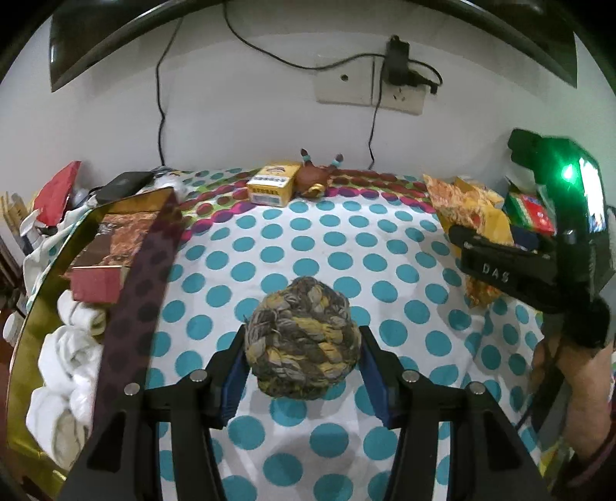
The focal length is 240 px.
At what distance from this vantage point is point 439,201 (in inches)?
7.72

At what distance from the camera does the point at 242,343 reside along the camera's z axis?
0.318 ft

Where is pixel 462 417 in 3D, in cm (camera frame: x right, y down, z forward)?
(5.4, 5.2, 5.4)

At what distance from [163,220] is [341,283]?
186 mm

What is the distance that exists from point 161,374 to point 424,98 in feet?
1.56

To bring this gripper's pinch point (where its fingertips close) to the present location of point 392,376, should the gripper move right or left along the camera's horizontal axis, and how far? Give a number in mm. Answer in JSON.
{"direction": "right", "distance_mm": 33}

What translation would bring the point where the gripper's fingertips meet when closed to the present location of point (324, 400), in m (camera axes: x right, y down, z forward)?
(0.014, 0.056, 0.007)

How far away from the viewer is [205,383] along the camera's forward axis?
0.07 metres

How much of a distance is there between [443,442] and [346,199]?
11.46 inches

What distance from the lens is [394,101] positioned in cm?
27.9

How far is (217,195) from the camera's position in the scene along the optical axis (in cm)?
32.1

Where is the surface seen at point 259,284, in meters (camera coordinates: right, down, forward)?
(-0.040, 0.018, 0.208)

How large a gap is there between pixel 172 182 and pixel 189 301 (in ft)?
0.69

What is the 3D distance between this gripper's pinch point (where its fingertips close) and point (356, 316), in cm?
6.8

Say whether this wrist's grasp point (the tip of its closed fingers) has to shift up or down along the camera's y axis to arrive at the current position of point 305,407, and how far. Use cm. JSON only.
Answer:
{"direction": "down", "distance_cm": 5.9}

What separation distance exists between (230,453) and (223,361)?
0.09m

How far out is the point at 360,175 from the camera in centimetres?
35.9

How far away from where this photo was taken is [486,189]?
11.62 inches

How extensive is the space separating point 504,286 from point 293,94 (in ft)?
1.19

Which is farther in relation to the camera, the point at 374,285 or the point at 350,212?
the point at 350,212

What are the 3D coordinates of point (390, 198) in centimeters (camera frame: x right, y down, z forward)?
(12.2, -9.4, 31.1)

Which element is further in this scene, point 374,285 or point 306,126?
point 306,126

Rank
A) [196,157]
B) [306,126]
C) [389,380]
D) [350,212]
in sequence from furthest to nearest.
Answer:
[196,157], [306,126], [350,212], [389,380]

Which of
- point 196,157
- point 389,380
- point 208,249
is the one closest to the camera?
point 389,380

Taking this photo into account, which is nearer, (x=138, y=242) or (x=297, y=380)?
(x=297, y=380)

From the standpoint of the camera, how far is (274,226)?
0.27 metres

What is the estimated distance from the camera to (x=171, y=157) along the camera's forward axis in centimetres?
38.2
